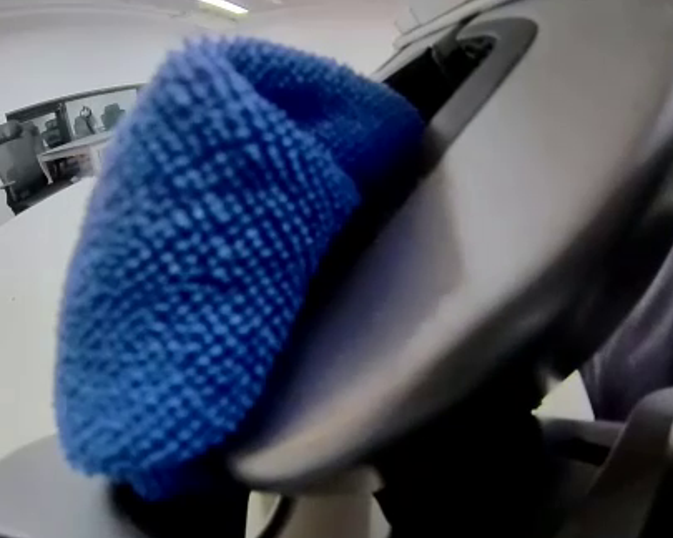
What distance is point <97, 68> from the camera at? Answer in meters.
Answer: around 1.886 m
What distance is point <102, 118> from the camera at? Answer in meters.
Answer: around 2.267 m
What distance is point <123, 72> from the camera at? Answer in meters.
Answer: around 2.273 m
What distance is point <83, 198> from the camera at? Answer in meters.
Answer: around 0.303 m
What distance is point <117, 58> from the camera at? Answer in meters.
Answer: around 2.078 m
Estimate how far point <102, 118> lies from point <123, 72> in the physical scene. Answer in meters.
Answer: around 0.816 m
